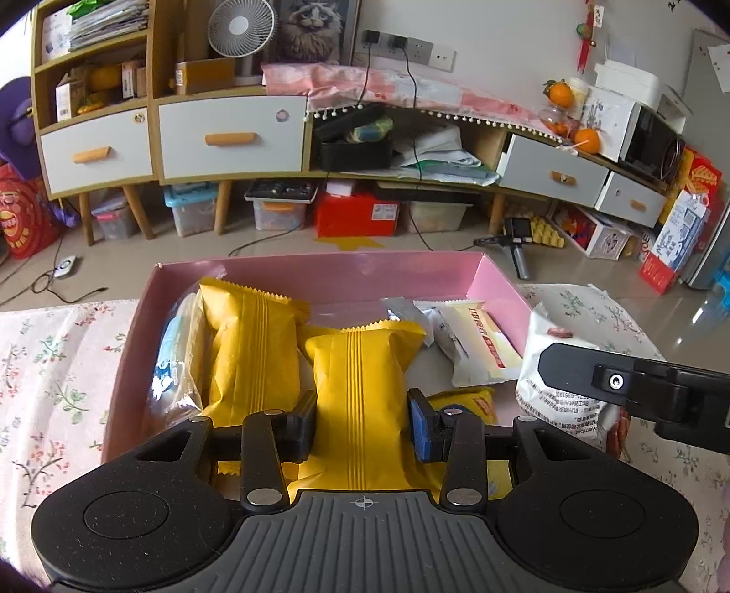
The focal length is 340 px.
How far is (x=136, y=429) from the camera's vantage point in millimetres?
129

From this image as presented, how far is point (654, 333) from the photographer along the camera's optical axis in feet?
2.909

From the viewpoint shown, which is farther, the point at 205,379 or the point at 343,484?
the point at 205,379

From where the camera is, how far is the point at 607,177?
3.014 feet

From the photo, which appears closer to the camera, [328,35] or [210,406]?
[210,406]

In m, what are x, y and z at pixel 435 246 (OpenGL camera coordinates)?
(0.205, 0.206, -0.983)

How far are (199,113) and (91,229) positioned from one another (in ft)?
1.675

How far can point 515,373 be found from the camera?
203mm

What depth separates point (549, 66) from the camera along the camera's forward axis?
871 millimetres

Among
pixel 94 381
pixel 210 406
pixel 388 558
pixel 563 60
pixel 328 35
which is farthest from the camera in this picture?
pixel 563 60

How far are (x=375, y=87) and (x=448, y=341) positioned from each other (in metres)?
0.749

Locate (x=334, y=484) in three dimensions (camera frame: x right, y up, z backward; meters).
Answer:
(-0.011, -0.060, -0.111)

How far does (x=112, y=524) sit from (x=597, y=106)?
1496mm

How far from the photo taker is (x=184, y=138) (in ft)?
2.145

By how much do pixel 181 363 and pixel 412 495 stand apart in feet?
0.422

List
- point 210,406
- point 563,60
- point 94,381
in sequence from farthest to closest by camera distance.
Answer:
point 563,60 → point 94,381 → point 210,406

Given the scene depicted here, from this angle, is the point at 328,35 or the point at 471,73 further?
the point at 471,73

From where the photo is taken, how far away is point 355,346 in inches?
5.75

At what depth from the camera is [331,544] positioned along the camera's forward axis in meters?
0.047

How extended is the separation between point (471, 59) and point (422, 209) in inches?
23.23

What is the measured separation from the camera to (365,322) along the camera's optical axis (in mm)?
249

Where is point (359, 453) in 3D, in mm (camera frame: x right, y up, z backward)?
(-2, -50, -117)

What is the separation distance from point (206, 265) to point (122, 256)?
82.6 centimetres
